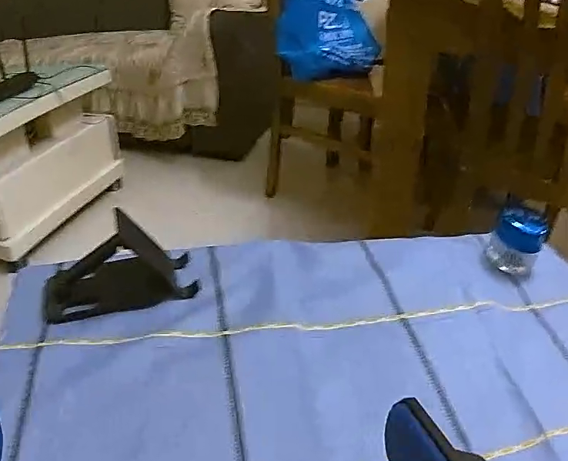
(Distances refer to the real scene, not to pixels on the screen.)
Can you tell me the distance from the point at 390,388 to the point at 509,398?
107 mm

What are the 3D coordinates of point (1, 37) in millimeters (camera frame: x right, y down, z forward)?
(-1676, -1263, 2376)

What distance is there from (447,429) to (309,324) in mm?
154

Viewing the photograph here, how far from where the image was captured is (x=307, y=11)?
1.303m

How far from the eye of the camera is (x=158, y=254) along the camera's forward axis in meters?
0.446

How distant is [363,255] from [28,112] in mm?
1039

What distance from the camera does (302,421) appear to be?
0.323 meters

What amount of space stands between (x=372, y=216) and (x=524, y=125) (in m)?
0.409

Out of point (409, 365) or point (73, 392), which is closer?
point (73, 392)

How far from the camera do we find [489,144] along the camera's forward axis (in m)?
0.905

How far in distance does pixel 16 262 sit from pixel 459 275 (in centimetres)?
119.1

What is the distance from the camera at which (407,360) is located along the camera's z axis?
381mm

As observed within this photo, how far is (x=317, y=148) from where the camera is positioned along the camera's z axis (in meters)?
1.954

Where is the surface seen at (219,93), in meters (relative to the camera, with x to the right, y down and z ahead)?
(-0.222, -0.506, 1.678)

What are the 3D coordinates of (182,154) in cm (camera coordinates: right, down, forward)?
(-39.9, -31.0, 185.4)

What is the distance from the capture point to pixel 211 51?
1.594m

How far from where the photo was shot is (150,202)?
1.535 m

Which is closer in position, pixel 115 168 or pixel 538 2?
pixel 538 2

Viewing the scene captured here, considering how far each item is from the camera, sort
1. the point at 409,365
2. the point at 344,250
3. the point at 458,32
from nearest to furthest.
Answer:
1. the point at 409,365
2. the point at 344,250
3. the point at 458,32

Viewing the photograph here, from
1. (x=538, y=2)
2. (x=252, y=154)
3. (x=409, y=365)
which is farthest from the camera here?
(x=252, y=154)

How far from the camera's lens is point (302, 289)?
17.88 inches

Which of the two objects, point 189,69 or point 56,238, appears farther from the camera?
point 189,69

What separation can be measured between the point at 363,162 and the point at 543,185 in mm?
1022
